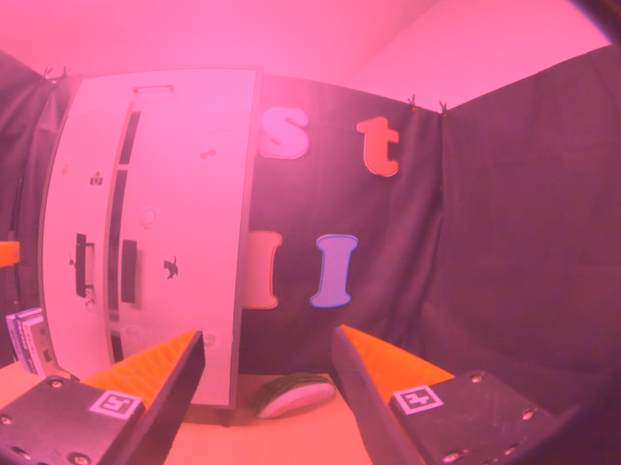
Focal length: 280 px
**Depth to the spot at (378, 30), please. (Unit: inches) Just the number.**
66.2

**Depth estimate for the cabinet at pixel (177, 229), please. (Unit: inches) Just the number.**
20.5

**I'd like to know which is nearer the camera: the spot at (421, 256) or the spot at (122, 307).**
spot at (122, 307)

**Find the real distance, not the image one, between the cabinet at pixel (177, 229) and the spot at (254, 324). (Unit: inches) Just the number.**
21.9

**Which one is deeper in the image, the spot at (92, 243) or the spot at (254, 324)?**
spot at (254, 324)

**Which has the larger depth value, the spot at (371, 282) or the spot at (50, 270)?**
spot at (371, 282)

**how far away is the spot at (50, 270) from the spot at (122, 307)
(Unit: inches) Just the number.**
8.8

